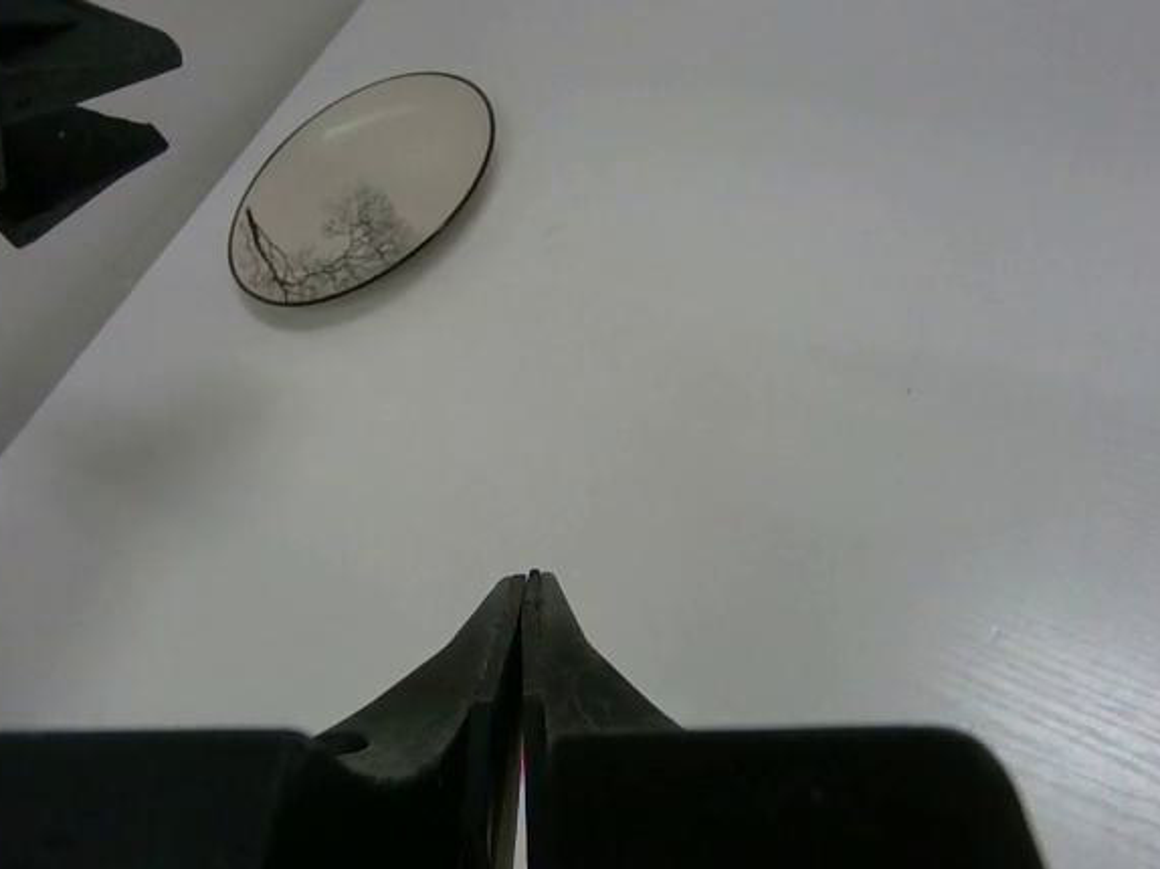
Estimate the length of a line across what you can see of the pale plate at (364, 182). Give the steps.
Real size ≈ 21.2 cm
Opposite edges: (245, 288), (476, 86)
Size in the image = sqrt((476 - 245)^2 + (288 - 86)^2) = 307 px
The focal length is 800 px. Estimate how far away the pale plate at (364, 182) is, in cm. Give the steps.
Depth = focal length * real size / size in the image = 800 * 21.2 / 307 = 55.2 cm
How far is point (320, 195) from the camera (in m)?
0.580
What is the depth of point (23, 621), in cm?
50.1
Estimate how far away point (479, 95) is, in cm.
53.9
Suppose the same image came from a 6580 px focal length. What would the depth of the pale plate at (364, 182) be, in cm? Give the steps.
Depth = focal length * real size / size in the image = 6580 * 21.2 / 307 = 454.4 cm
